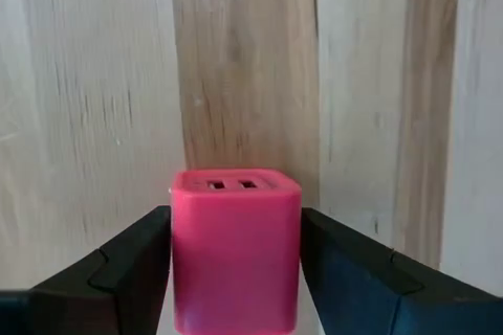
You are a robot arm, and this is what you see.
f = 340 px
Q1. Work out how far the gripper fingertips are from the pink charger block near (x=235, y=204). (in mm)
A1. That's about 31 mm.

